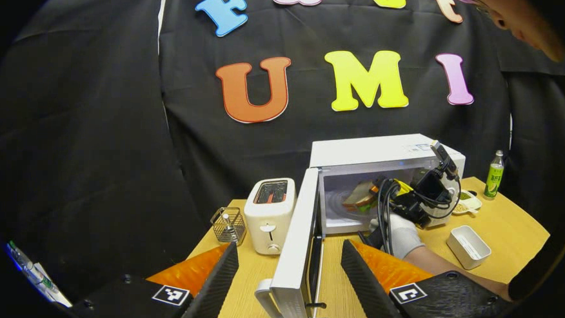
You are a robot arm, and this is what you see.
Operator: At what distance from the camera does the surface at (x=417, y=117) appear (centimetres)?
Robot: 72
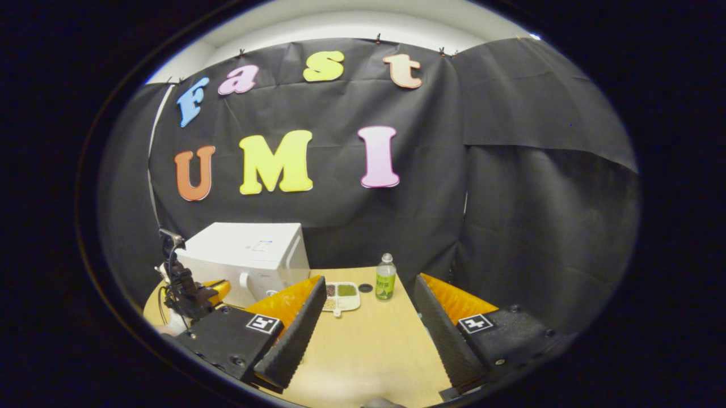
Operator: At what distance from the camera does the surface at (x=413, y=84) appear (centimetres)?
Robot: 69
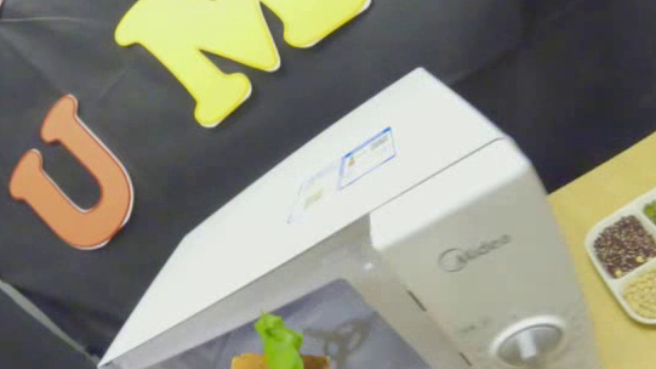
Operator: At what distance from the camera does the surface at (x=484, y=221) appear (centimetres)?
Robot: 16
